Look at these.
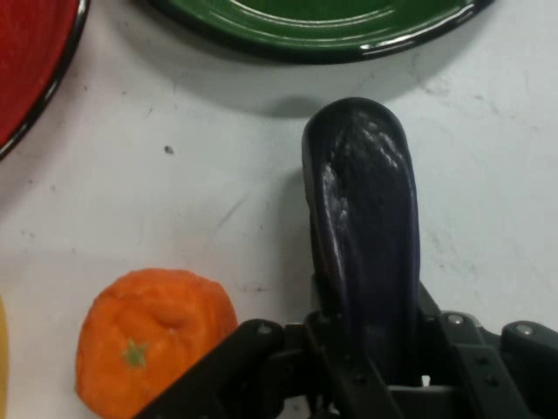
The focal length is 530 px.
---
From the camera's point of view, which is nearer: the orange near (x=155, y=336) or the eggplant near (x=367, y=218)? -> The eggplant.
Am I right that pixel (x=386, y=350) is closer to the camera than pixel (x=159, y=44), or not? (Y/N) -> Y.
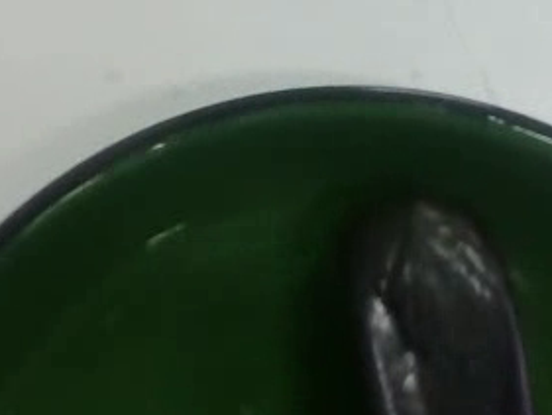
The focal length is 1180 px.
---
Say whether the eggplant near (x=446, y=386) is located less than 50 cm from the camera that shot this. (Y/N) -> Y.
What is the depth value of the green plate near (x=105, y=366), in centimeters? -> 28.3 cm.
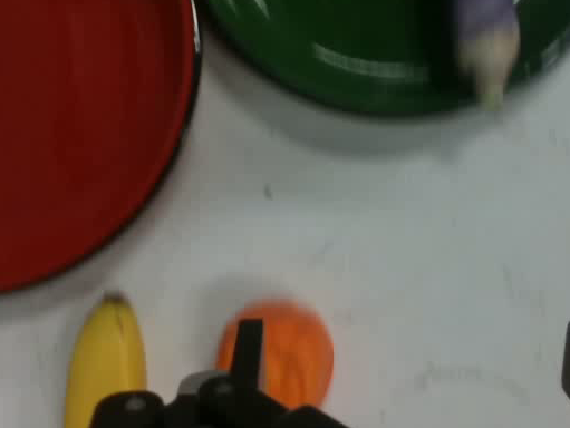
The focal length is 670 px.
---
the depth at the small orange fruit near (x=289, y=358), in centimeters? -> 30.8 cm.
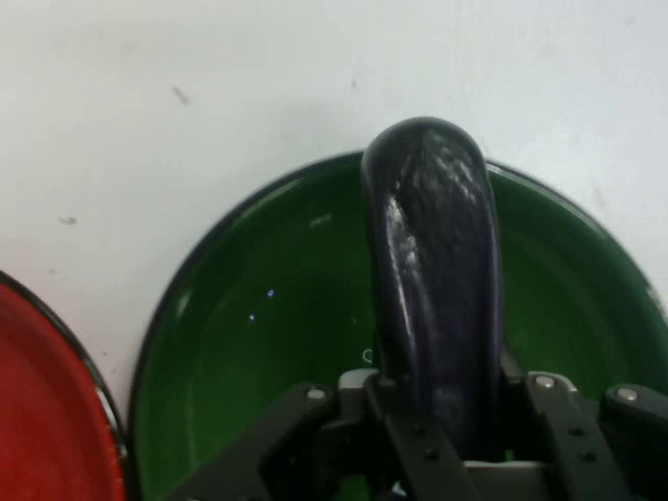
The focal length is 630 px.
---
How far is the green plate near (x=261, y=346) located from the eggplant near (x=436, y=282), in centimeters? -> 14.3 cm.
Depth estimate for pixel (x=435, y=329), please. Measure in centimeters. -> 15.3 cm.
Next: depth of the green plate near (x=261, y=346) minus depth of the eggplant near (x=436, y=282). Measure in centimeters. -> 12.6 cm.
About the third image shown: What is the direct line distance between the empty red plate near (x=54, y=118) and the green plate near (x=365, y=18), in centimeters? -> 17.1 cm.
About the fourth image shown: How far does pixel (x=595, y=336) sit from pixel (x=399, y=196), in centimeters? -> 16.1 cm.
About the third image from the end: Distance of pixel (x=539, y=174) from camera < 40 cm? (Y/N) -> Y.
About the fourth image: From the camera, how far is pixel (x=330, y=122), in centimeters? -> 30.9 cm.
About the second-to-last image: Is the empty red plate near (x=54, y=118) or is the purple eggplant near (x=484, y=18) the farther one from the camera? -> The empty red plate.
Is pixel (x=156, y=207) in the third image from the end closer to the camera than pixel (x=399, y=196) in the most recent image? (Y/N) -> N.
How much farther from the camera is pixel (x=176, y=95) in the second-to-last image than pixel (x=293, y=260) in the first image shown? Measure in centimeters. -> 10.8 cm.
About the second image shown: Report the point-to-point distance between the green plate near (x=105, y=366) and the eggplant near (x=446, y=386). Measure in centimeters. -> 8.3 cm.
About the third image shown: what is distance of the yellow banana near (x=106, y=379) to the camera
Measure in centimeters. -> 33.1 cm.
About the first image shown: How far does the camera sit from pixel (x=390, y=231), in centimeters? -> 15.8 cm.
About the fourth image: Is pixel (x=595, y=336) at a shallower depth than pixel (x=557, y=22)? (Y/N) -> Y.
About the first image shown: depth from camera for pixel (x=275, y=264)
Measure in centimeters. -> 23.6 cm.
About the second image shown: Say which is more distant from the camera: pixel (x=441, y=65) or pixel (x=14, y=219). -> Pixel (x=441, y=65).
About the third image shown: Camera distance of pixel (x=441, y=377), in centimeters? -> 34.2 cm.
